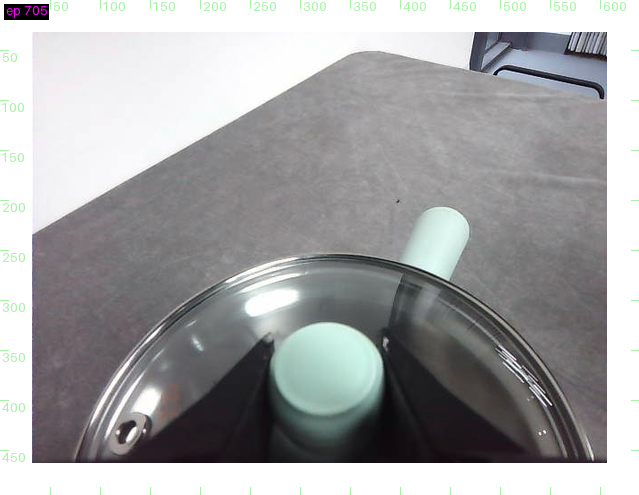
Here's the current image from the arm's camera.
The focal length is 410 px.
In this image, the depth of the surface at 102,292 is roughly 14.4 in.
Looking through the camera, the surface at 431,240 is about 8.9 in away.
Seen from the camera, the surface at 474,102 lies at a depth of 23.3 in.
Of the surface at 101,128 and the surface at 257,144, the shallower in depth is the surface at 101,128.
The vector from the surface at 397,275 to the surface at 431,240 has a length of 1.8 in.
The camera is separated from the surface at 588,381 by 11.4 in.
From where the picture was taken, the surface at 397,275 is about 7.5 in away.
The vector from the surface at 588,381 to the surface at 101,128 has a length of 19.8 in.
